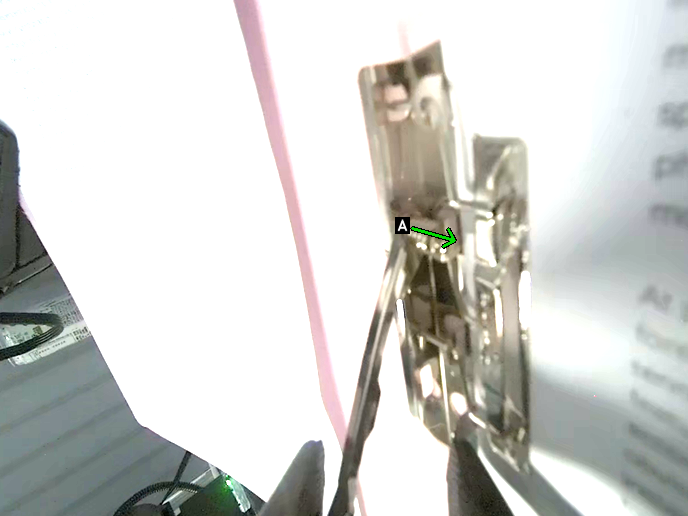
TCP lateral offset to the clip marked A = 1.4 centimeters right
